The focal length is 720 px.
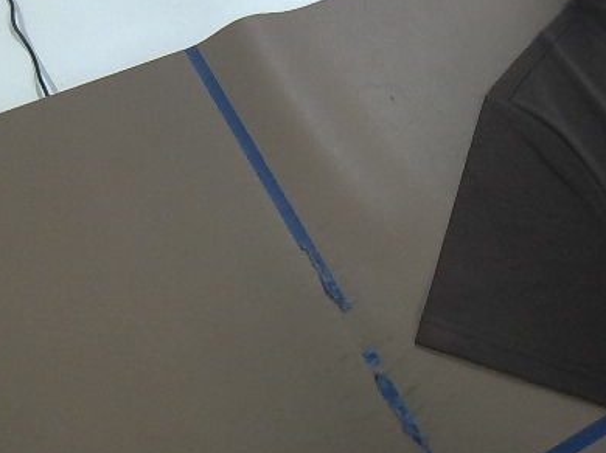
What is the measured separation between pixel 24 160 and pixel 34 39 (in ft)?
0.798

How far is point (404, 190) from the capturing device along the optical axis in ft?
1.737

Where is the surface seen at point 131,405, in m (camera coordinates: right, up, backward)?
(-0.105, -0.110, -0.452)

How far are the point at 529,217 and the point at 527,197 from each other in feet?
0.056

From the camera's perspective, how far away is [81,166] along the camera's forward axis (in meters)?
0.534

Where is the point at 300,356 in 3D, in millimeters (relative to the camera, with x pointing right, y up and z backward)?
(-1, -84, -467)

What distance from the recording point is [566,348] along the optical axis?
1.545 feet

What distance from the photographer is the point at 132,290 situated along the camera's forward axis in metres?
0.488

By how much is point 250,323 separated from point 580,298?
0.227 metres

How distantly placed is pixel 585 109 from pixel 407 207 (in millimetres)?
177

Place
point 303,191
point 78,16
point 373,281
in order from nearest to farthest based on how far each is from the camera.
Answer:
point 373,281 < point 303,191 < point 78,16

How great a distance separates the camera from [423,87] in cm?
57.6

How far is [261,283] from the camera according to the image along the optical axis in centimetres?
49.1

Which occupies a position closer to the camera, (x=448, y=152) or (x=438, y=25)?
(x=448, y=152)

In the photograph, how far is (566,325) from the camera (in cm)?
47.9

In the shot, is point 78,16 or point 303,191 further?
point 78,16

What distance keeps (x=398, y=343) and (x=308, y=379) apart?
64mm

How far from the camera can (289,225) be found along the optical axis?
20.21 inches

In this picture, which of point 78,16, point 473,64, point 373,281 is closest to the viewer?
point 373,281

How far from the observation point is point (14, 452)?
0.438 m

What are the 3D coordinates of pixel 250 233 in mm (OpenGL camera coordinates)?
(-36, -5, -510)

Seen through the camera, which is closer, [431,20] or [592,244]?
[592,244]

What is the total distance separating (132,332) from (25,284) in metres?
0.080
